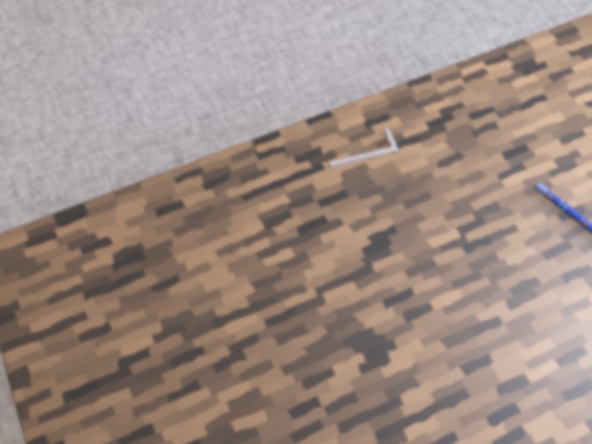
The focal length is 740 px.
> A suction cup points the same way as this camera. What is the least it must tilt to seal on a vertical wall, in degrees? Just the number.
64
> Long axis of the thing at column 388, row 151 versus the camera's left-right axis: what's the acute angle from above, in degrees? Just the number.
17
